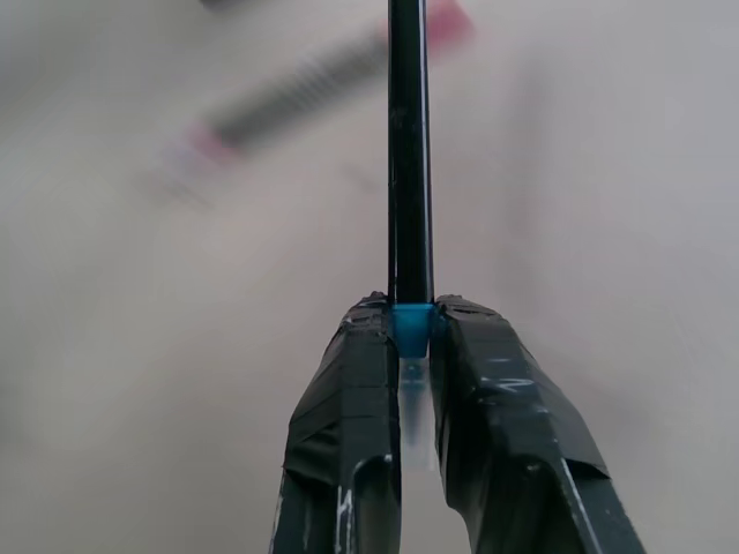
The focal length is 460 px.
Question: Distance of the surface at (297, 444) from the lens?
Answer: approx. 6.0 cm

Question: Distance of the surface at (390, 306) from the lens?
Answer: approx. 9.4 cm

Question: Distance of the surface at (358, 380) from the lens?
Answer: approx. 6.4 cm

Question: Distance of the surface at (473, 515) from the lens?
Answer: approx. 6.6 cm

Question: Distance of the surface at (508, 244) from the lens?
Answer: approx. 12.4 cm

Question: Distance of the surface at (521, 353) from the lens?
Answer: approx. 6.9 cm

